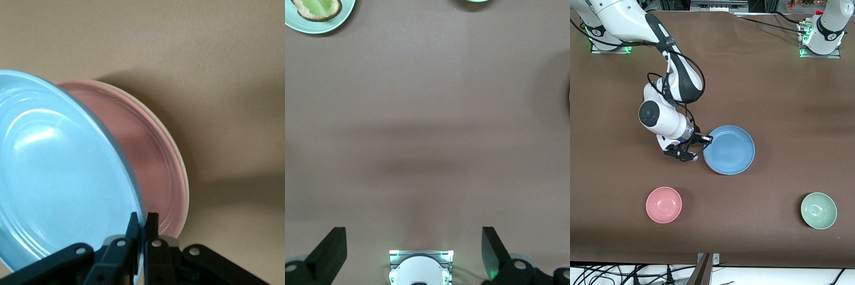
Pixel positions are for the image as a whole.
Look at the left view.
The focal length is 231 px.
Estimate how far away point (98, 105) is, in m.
0.22
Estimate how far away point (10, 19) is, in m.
0.25
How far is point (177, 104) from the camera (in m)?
0.21
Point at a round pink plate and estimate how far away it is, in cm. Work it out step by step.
Position in the image: (157, 169)
Endpoints: (94, 81), (187, 215)
Size in the image = √((187 - 94)² + (215 - 81)²) = 163 px
Physical size ≈ 15.1 cm
Distance from the camera = focal length × physical size / size in the image = 231 × 15.1 / 163 = 21.4 cm
